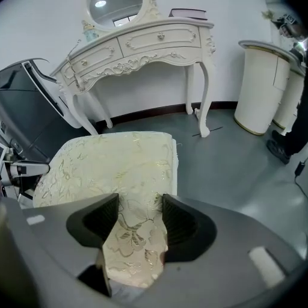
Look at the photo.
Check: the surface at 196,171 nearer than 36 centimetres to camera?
No.

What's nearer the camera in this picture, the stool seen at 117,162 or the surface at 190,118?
The stool seen at 117,162.

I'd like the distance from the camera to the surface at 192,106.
89.9 centimetres.

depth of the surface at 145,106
90.4 centimetres.

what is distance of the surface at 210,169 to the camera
53.9 centimetres.

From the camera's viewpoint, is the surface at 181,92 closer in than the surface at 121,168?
No.

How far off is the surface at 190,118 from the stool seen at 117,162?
94.4 centimetres.

